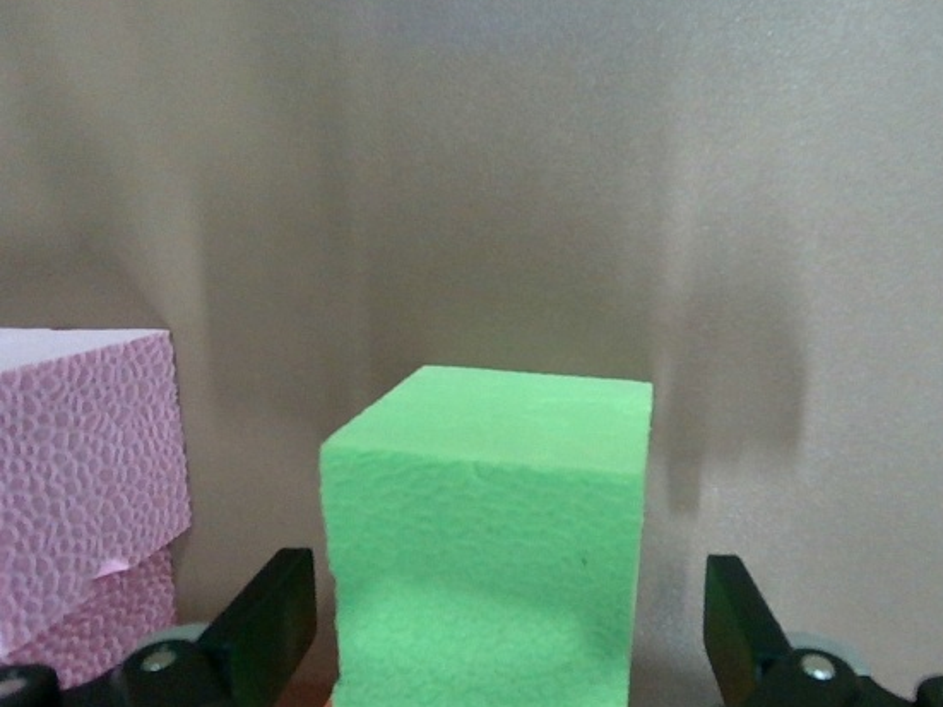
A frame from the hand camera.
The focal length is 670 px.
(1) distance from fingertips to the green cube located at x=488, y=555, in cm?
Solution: 5.6cm
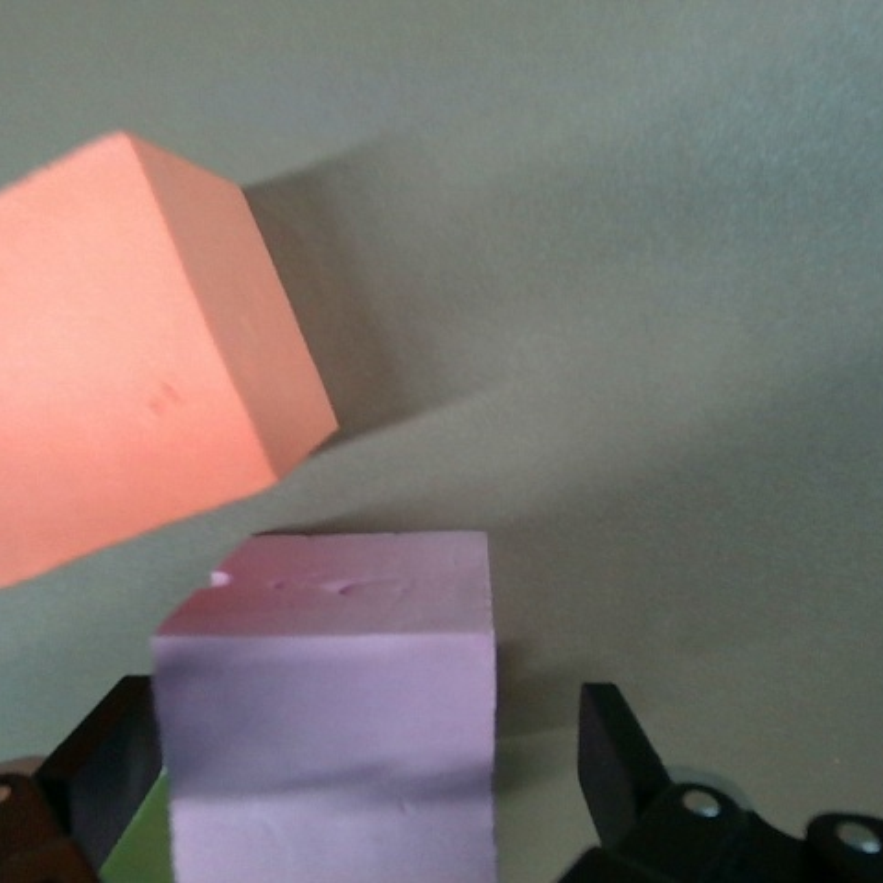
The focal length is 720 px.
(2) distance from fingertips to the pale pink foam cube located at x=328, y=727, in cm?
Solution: 4.1cm
